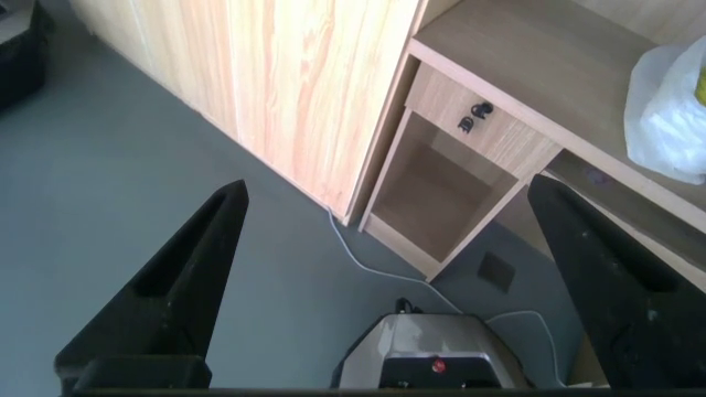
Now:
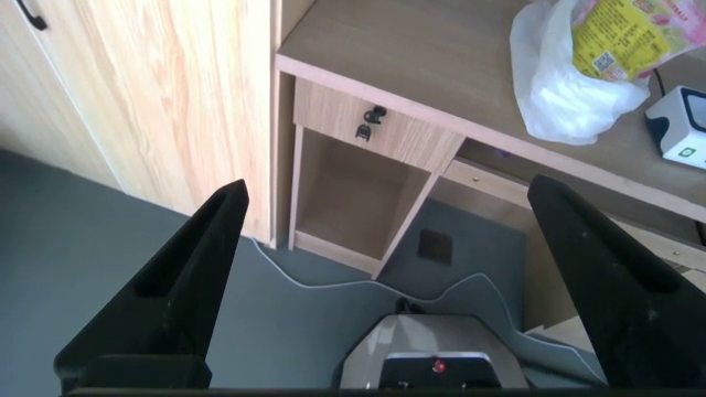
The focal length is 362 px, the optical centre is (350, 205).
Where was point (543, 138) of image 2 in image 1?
[643, 165]
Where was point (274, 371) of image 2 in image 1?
[316, 329]
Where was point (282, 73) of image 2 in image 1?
[411, 56]
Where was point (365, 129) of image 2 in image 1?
[469, 121]
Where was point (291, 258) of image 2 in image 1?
[358, 239]
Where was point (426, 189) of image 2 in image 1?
[508, 196]
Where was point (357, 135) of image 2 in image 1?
[460, 125]
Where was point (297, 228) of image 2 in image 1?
[372, 211]
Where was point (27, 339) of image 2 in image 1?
[136, 232]
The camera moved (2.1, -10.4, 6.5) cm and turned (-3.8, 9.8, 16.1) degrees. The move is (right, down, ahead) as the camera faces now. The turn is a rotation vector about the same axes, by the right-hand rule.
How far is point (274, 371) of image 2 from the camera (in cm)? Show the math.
Match in image 1: (316, 329)
Lens distortion: small
Corrected for the turn = (316, 329) rotated by (3.8, -9.8, -16.1) degrees = (287, 319)
Shift in y = 319 - 371 = -52 px
Pixels from centre = 319 - 205 = 114 px
Depth = (focal length × move down - pixels from centre × move ahead) / shift = (362 × (-10.4) - 114 × 6.5) / (-52) = (-3764.8 - 741) / (-52) = -4505.8 / (-52) = 86.7 cm
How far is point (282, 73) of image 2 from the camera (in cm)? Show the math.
Match in image 1: (411, 56)
Lens distortion: small
Corrected for the turn = (411, 56) rotated by (3.8, -9.8, -16.1) degrees = (302, 25)
Shift in y = 25 - 73 = -48 px
Pixels from centre = 25 - 205 = -180 px
Depth = (focal length × move down - pixels from centre × move ahead) / shift = (362 × (-10.4) - (-180) × 6.5) / (-48) = (-3764.8 - (-1170)) / (-48) = -2594.8 / (-48) = 54.1 cm
